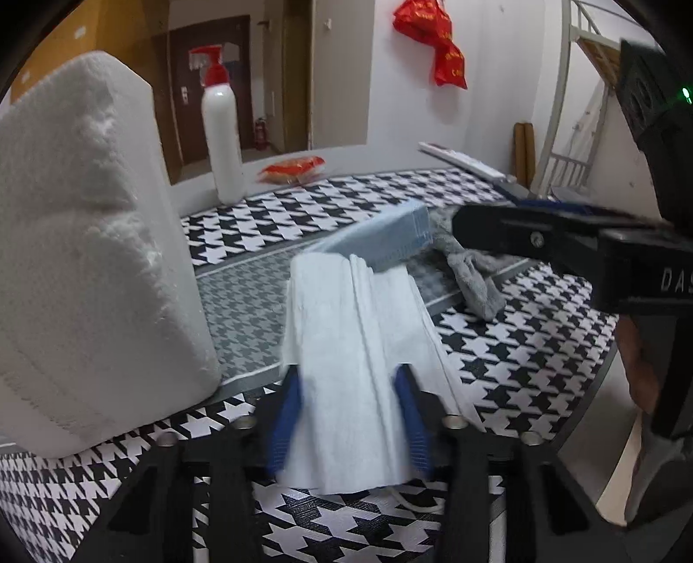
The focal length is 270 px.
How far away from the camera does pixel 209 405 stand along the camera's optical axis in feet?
0.400

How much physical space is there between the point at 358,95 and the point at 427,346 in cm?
144.3

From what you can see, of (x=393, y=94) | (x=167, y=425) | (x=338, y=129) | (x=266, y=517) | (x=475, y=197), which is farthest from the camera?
(x=338, y=129)

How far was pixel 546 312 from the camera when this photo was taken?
17.8 centimetres

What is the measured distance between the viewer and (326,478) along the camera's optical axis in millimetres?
86

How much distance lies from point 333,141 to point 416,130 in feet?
1.827

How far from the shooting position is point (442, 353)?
0.487 ft

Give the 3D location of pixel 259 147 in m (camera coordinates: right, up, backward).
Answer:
(-1.135, 1.786, -3.111)

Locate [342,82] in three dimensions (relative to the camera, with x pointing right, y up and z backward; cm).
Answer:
(-2.6, 114.9, -123.9)

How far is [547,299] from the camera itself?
190 mm

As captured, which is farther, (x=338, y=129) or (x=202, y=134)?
(x=202, y=134)

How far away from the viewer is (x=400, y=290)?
16.4cm

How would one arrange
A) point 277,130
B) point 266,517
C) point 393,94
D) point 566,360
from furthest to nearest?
point 277,130
point 393,94
point 566,360
point 266,517

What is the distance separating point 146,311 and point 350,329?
0.088 m

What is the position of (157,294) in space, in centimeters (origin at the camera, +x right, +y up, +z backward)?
(-6.6, -0.3, -7.7)

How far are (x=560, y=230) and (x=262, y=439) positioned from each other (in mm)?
113

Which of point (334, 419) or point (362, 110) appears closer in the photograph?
point (334, 419)

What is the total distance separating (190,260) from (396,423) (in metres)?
0.187

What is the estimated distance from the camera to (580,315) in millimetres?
176

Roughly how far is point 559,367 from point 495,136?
2.050m

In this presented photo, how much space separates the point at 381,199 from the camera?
0.993 ft

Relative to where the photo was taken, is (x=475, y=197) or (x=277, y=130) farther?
(x=277, y=130)

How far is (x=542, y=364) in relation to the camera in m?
0.142
